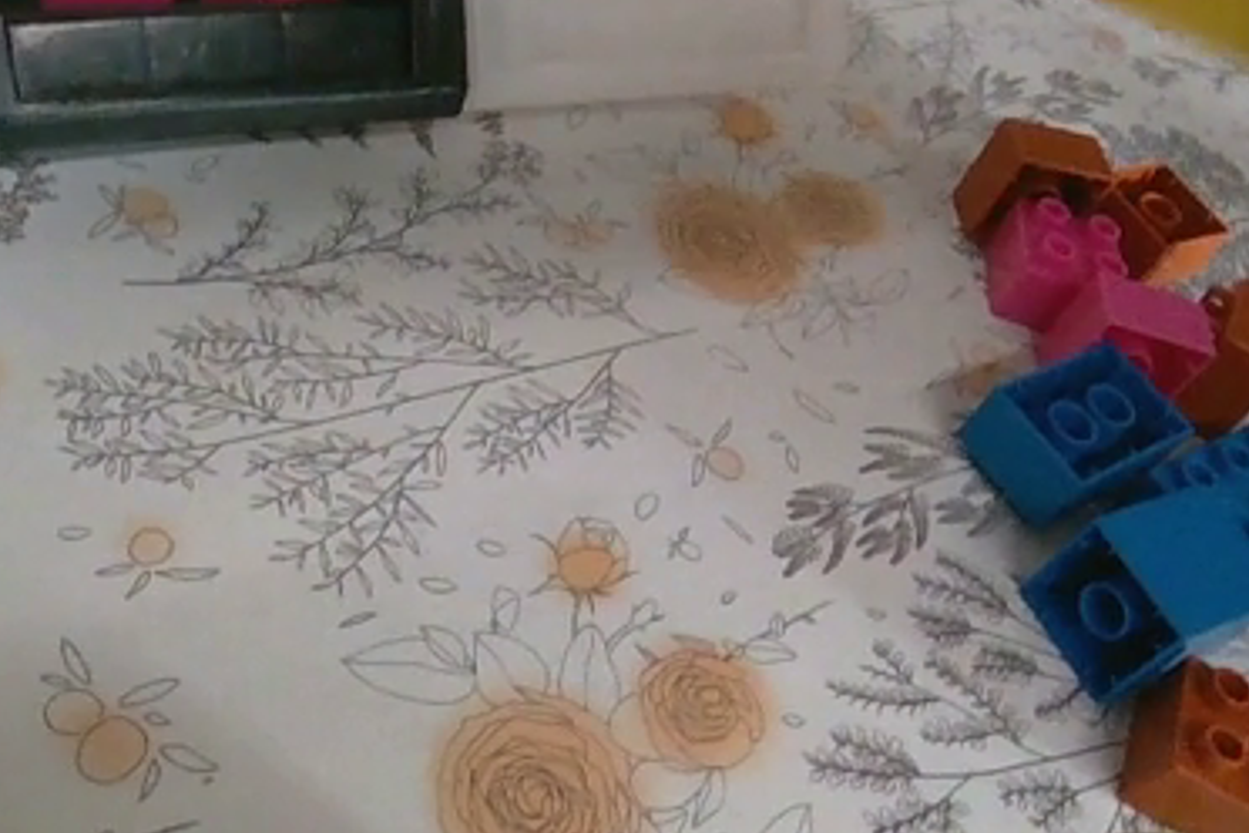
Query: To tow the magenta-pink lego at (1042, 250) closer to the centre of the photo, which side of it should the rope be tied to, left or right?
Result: left
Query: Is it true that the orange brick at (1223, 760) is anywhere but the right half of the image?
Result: no
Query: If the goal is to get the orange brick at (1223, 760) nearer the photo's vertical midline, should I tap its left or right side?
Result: right
